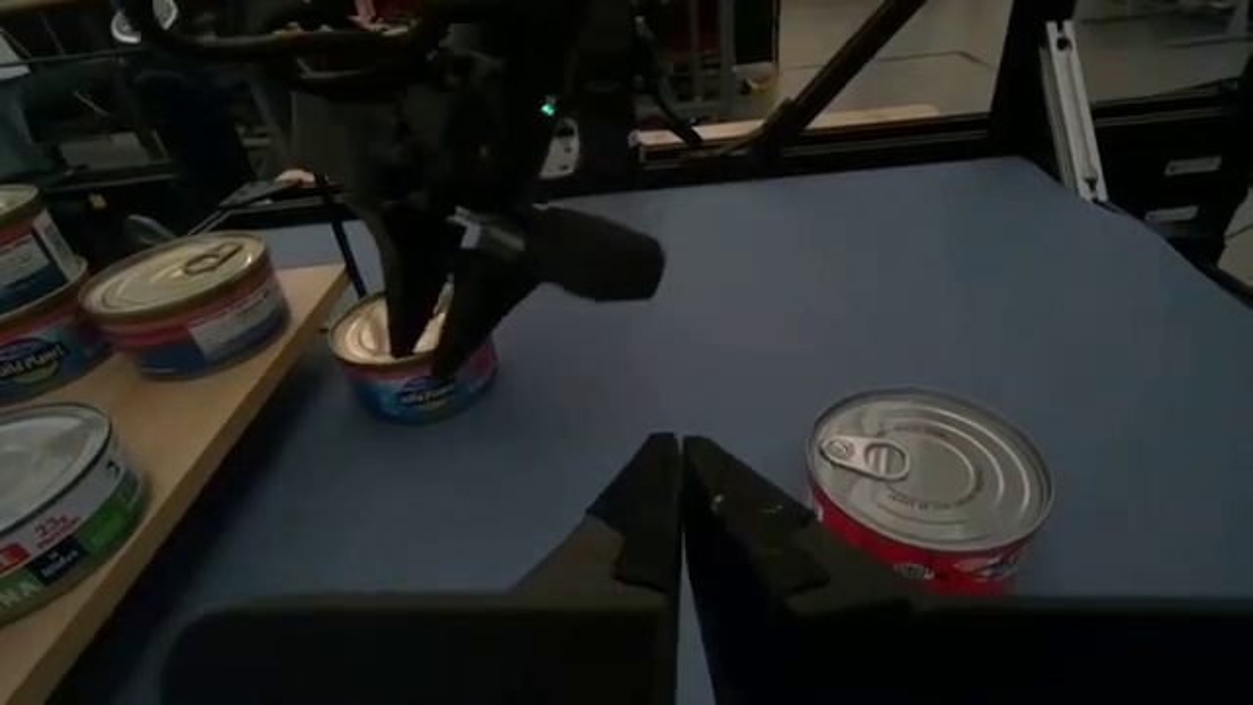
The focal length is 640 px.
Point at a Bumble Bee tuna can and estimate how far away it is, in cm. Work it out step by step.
Position in the image: (42, 267)
Opposite edges: (40, 198), (40, 298)
Apparent size = 298 − 198 = 100 px
Real size ≈ 4.9 cm
Distance = focal length × real size / apparent size = 640 × 4.9 / 100 = 31.4 cm
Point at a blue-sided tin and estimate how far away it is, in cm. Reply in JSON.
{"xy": [185, 304], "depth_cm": 29.6}
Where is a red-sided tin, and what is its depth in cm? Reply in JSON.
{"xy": [928, 472], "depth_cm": 24.0}
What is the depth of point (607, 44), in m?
0.504
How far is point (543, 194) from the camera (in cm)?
58.7
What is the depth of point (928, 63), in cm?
375.5
